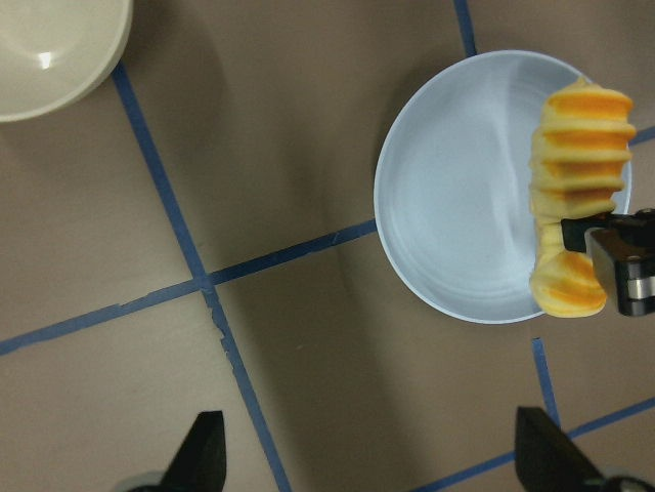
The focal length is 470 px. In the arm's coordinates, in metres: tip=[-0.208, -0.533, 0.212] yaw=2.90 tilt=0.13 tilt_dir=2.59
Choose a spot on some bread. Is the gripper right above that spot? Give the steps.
Bread: at (580, 138)
Where the gripper would land: (313, 281)
Gap right in the image: about 0.152 m
Gap up in the image: about 0.099 m
Image right, in the arm's axes = (cos(yaw), sin(yaw)) = (cos(2.90), sin(2.90)) = (-0.971, 0.239)
Image up, in the arm's axes = (-sin(yaw), cos(yaw)) = (-0.239, -0.971)
Move = gap right * image right + gap up * image up = 0.152 * (-0.971, 0.239) + 0.099 * (-0.239, -0.971) = (-0.171, -0.060) m
Goal = tip + move = (-0.208, -0.533) + (-0.171, -0.060) = (-0.379, -0.593) m
Length of the move = sqrt((-0.171)^2 + (-0.060)^2) = 0.181 m
Lined up (within 0.02 m)? 0.181 >= 0.02, so no
